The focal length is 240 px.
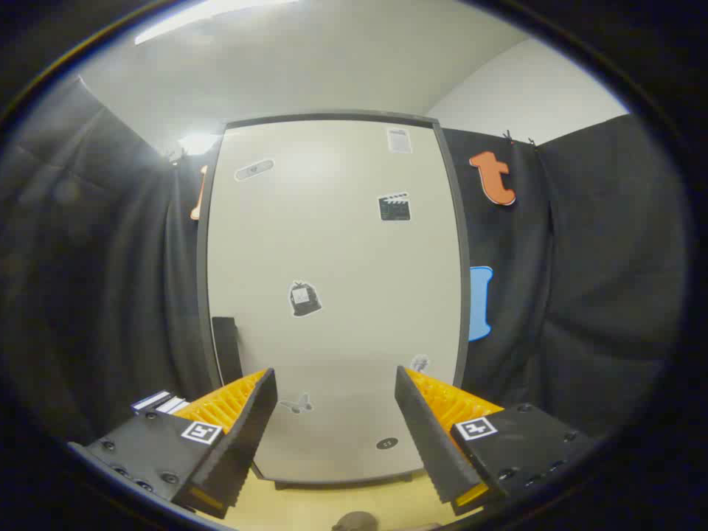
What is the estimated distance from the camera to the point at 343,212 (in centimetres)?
30.3

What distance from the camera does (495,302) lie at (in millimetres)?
754

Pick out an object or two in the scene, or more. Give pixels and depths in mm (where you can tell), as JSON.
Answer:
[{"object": "dark vertical handle", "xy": [226, 348], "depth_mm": 256}, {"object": "shoe cabinet", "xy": [334, 295], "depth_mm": 295}, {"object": "light wooden tabletop", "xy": [319, 509]}]

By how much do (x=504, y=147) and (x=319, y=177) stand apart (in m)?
0.957

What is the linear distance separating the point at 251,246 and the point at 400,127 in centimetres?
30.5

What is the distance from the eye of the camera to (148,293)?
637 mm

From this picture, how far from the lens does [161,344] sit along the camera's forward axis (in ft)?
2.079

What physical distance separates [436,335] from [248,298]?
0.834 feet

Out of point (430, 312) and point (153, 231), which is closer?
point (430, 312)

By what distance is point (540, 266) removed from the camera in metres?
0.709

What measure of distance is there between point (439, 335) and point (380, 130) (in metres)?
0.356

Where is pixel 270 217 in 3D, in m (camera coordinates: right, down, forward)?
(-0.107, -0.072, 0.293)

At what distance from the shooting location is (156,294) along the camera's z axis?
2.186ft

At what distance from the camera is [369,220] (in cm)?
30.5

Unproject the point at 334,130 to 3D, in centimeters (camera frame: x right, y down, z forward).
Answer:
(-2.6, -23.3, 31.0)

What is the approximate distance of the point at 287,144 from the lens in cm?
30.1

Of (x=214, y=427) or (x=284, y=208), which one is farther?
(x=284, y=208)

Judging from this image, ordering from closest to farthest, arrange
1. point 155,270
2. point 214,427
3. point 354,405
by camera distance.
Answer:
1. point 214,427
2. point 354,405
3. point 155,270
